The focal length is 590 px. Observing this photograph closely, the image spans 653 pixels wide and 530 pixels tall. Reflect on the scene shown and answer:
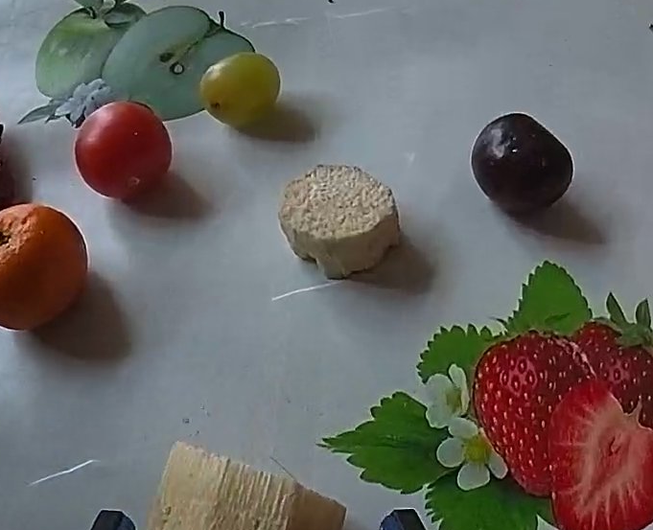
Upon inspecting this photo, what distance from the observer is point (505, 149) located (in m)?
0.155

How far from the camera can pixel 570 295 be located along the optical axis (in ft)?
0.496

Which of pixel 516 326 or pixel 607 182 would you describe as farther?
pixel 607 182

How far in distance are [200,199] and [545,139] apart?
0.102m

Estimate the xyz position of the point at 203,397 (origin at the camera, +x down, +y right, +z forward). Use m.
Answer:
(0.032, -0.030, 0.140)

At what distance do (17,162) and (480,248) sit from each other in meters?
0.159

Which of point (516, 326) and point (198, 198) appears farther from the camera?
point (198, 198)

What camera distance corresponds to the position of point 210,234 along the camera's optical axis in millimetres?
169

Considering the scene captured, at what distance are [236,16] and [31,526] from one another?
0.639 ft

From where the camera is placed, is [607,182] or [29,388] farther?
[607,182]

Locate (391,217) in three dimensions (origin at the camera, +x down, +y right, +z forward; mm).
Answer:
(-12, 17, 151)

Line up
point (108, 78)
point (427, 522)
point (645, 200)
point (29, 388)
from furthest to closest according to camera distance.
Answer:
1. point (108, 78)
2. point (645, 200)
3. point (29, 388)
4. point (427, 522)

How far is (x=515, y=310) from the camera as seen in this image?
0.149 m

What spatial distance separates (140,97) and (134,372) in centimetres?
10.7

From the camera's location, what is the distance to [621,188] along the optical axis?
6.82 inches

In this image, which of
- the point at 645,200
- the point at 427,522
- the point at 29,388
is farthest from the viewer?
the point at 645,200

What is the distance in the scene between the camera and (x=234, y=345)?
0.148 m

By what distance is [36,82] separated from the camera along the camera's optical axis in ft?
0.685

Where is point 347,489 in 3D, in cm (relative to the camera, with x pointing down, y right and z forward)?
(4.9, 0.5, 12.4)

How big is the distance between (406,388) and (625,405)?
57mm

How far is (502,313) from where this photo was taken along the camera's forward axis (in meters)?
0.149

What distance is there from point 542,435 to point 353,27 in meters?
0.163

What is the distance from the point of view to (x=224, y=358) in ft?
0.478
